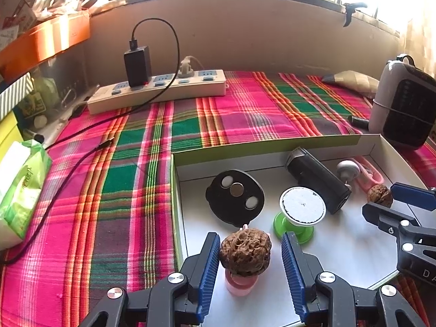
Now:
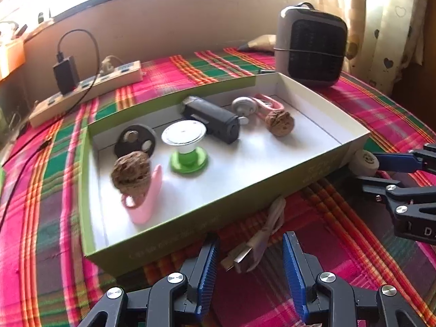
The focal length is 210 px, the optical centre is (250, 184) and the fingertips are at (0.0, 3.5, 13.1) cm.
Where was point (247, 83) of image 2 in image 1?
[350, 141]
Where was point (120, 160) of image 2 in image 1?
[240, 245]
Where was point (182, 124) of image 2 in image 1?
[300, 193]
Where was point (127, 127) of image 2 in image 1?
[226, 171]
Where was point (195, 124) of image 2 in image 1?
[315, 196]
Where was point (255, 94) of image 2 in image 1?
[356, 155]
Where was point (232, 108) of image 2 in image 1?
[336, 170]
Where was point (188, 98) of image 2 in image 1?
[297, 150]
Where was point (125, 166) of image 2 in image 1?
[250, 258]
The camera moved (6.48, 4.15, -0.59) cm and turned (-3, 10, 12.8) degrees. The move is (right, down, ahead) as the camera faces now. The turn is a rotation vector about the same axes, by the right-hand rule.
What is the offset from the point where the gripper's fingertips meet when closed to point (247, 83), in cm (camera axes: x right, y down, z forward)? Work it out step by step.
Same point in image 1: (350, 141)
Lens distortion: too large to triangulate
Estimated depth ≈ 23.1 cm
Right of the camera ≈ -0.4 cm
Down from the camera ≈ -12.2 cm
Offset = (right, down, depth) - fingertips = (-0.4, -12.2, 23.1) - (0.0, 3.5, 13.1) = (-0.4, -15.7, 10.0) cm
If I closed now, would that point be between the fingertips? no
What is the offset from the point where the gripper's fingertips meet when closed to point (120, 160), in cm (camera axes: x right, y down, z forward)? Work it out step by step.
Same point in image 1: (240, 245)
Lens distortion: too large to triangulate
Estimated depth ≈ 11.5 cm
Right of the camera ≈ -8.3 cm
Down from the camera ≈ -1.5 cm
Offset = (right, down, depth) - fingertips = (-8.3, -1.5, 11.5) - (0.0, 3.5, 13.1) = (-8.3, -5.0, -1.6) cm
If I closed now, would that point be between the fingertips? no
